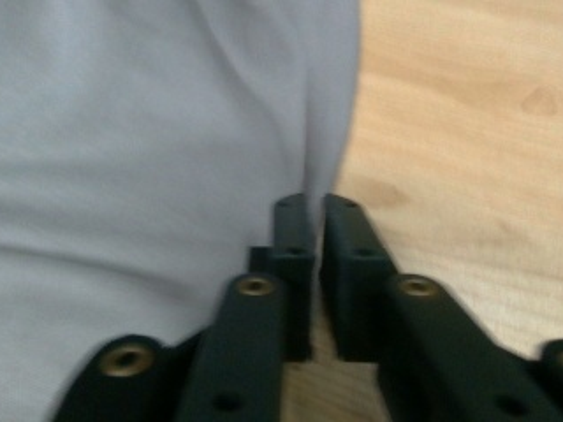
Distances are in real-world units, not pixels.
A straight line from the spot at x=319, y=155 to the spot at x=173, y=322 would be 6.3 cm long.
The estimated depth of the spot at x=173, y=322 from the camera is 8.7 cm.
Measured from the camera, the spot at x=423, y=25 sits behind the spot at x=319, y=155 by 4.7 cm.
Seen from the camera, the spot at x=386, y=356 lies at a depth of 7.4 cm.
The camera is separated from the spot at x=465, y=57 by 15.4 cm.
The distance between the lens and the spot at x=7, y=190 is 10.5 cm.
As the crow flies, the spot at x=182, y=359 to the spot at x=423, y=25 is 16.4 cm.
